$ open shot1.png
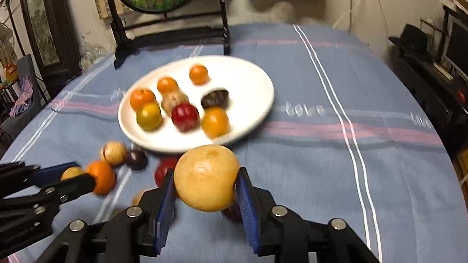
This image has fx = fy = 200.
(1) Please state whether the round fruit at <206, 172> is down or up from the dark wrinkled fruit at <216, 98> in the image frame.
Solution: down
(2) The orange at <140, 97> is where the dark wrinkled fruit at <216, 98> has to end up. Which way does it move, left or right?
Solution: left
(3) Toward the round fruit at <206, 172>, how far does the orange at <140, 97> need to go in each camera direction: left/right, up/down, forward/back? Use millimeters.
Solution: right by 110 mm, then down by 67 mm, then back by 220 mm
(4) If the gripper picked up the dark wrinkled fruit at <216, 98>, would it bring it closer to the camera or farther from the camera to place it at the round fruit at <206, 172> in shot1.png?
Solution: closer
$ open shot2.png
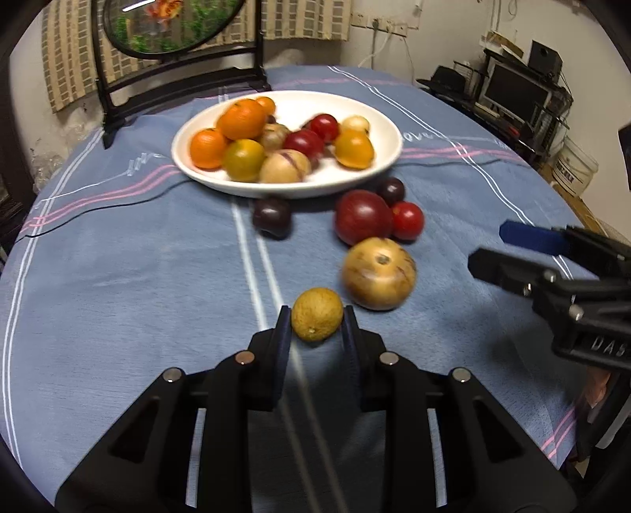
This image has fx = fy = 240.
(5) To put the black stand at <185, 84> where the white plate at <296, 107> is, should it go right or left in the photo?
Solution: right
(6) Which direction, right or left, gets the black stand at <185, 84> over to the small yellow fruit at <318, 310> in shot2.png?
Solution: right
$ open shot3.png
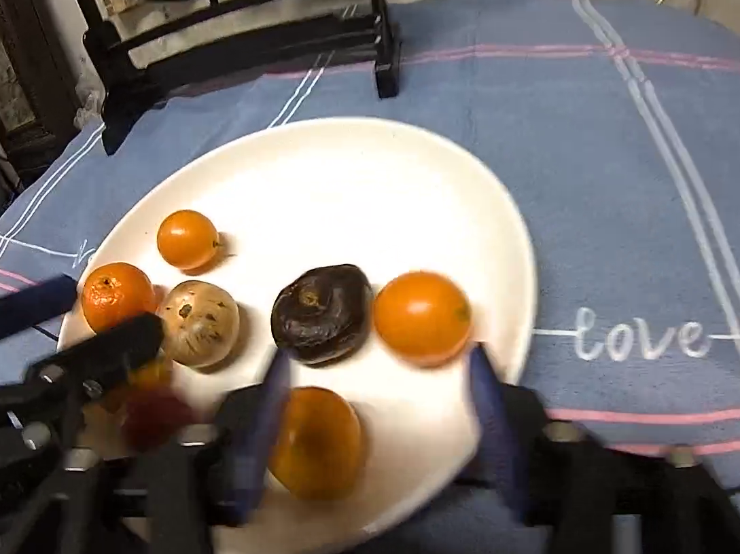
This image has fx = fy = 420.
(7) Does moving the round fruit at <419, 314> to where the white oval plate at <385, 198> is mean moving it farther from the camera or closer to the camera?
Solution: farther
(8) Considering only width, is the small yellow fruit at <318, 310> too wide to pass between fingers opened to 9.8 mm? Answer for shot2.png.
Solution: yep
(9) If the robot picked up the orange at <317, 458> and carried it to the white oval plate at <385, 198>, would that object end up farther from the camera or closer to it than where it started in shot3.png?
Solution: farther
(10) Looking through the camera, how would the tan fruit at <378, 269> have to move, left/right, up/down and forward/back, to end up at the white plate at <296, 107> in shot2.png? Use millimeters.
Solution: left by 62 mm, then up by 221 mm, then forward by 182 mm
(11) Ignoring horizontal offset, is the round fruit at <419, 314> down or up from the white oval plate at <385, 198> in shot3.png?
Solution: down
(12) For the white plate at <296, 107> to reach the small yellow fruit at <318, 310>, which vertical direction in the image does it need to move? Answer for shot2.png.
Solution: down
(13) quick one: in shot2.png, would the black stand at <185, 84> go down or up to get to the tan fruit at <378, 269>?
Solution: down
